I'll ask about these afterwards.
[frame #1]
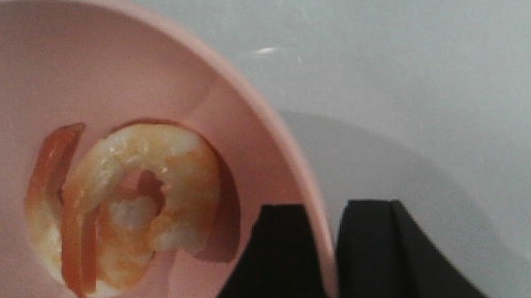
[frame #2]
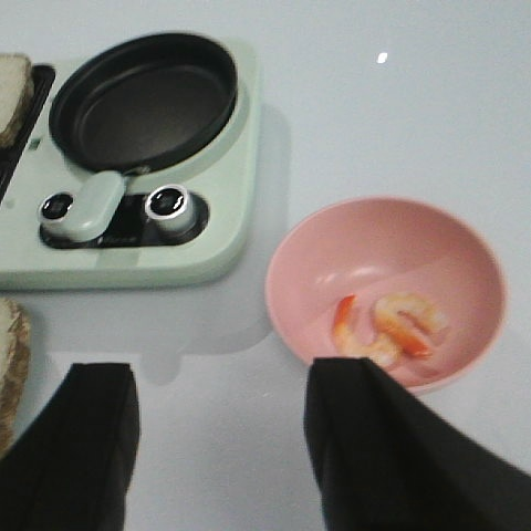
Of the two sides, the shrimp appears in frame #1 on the left.
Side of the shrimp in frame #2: right.
